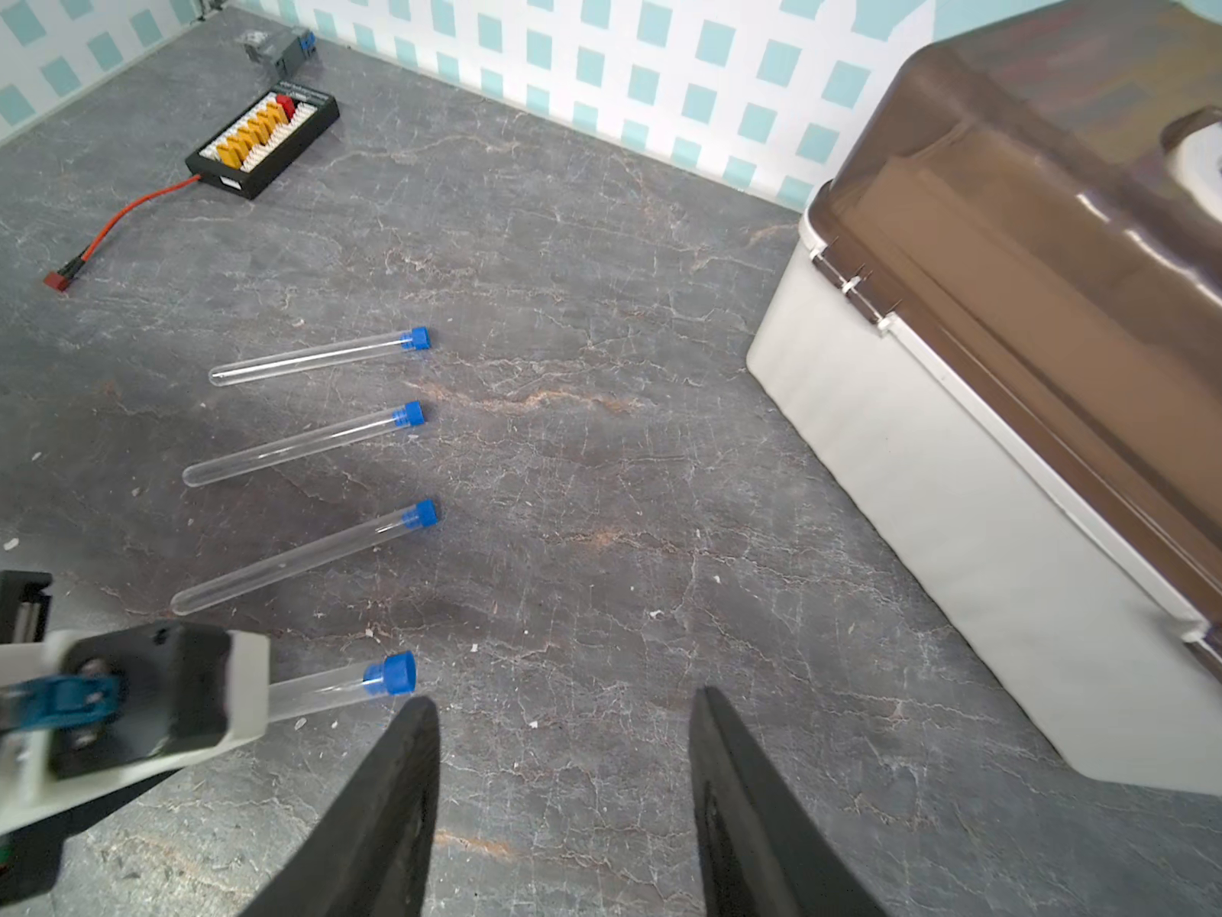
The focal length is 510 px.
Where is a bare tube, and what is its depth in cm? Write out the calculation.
Pixel: (384, 422)
Endpoints: (182, 478), (421, 411)
Size in the image = √((421 - 182)² + (478 - 411)²) = 248 px
Physical size ≈ 16.6 cm
Depth = focal length · physical size / size in the image = 510 · 16.6 / 248 = 34.1 cm
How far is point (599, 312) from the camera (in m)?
0.442
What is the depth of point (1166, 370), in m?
0.198
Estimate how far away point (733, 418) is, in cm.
39.9
